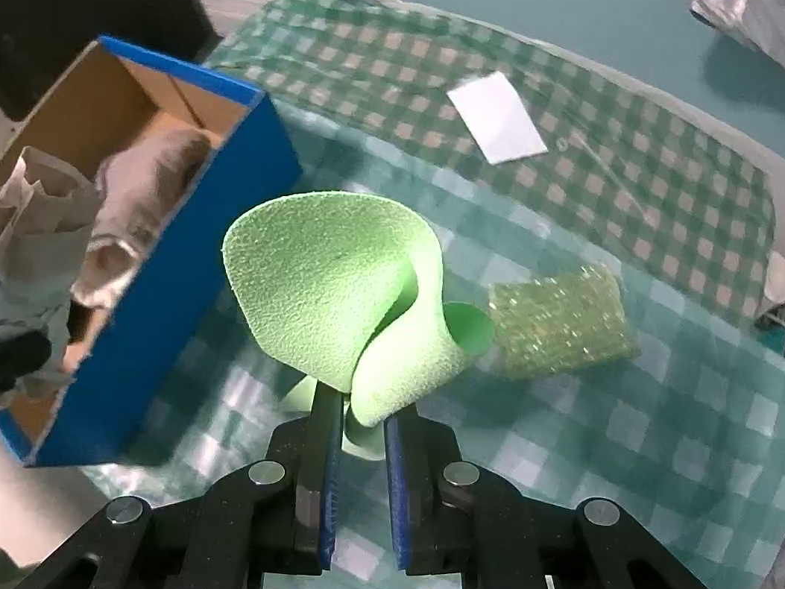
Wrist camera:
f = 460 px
After rotating the image 180 degrees, does the white paper slip near 490,104 appear to the left of the green scrubber near 336,276?
(a) no (b) yes
=> b
For an arm entering from the right edge of the camera's view, which of the white paper slip near 490,104 or the green scrubber near 336,276 is first in line?
(a) the white paper slip (b) the green scrubber
=> a
When rendering a z-buffer whose values increase with distance from the camera, which has the larger value, the white paper slip near 490,104 or the green scrubber near 336,276?
(a) the white paper slip (b) the green scrubber
=> a
Would a computed width ratio of the green scrubber near 336,276 over the white paper slip near 490,104 below one be a mistake?
(a) no (b) yes
=> a
